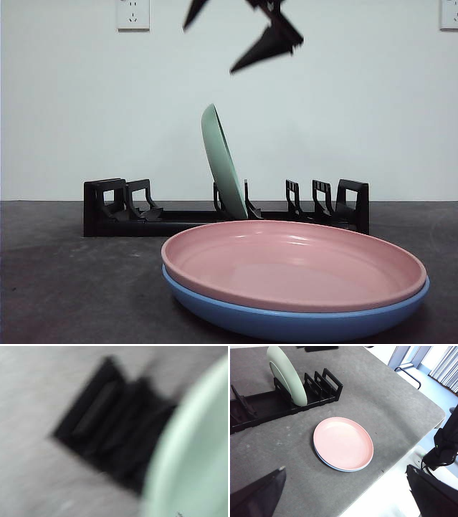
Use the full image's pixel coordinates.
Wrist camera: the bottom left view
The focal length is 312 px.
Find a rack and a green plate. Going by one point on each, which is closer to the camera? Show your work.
Rack: pixel (110, 427), depth ≈ 36.2 cm
Green plate: pixel (221, 468), depth ≈ 23.0 cm
Compare the depths: 23.0 < 36.2
Closer to the camera: green plate
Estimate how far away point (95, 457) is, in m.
0.363
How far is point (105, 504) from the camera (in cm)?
38.2
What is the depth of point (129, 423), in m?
0.374
